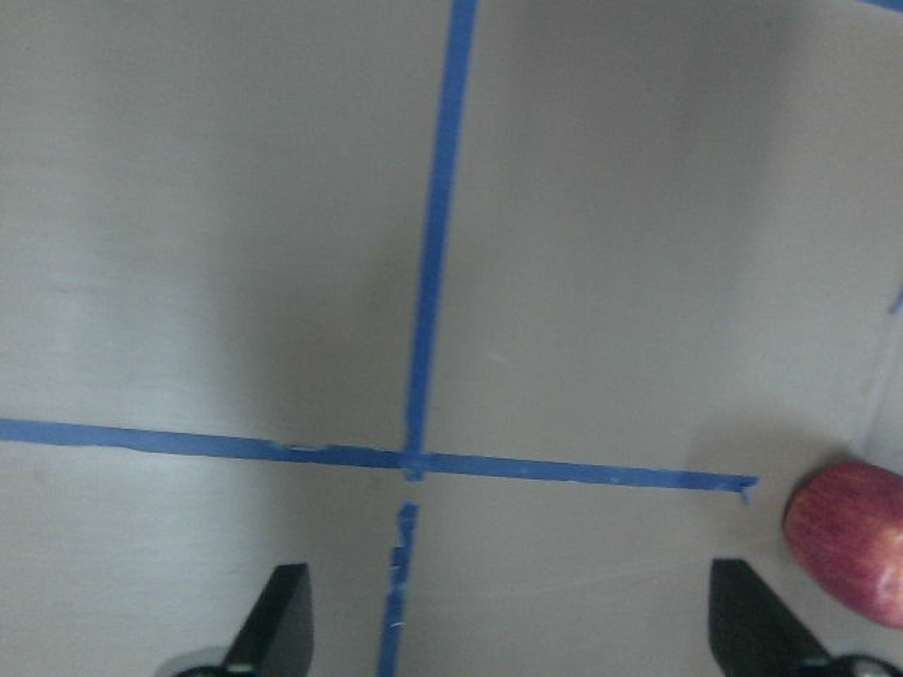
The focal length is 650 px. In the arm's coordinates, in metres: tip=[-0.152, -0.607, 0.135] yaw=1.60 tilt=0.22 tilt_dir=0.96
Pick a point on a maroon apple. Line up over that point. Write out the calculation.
Maroon apple: pixel (844, 515)
Where the gripper would land: (426, 391)
Offset right in the picture ≈ 0.202 m
Offset up in the picture ≈ -0.071 m
Picture right, in the arm's axes = (cos(yaw), sin(yaw)) = (cos(1.60), sin(1.60)) = (-0.029, 1.000)
Picture up, in the arm's axes = (-sin(yaw), cos(yaw)) = (-1.000, -0.029)
Move = offset right × picture right + offset up × picture up = 0.202 × (-0.029, 1.000) + (-0.071) × (-1.000, -0.029) = (0.065, 0.204) m
New position = tip + move = (-0.152, -0.607) + (0.065, 0.204) = (-0.087, -0.403) m
Distance to move = √(0.065² + 0.204²) = 0.214 m
Lined up to begin with (within 0.02 m)? 0.214 ≥ 0.02, so no
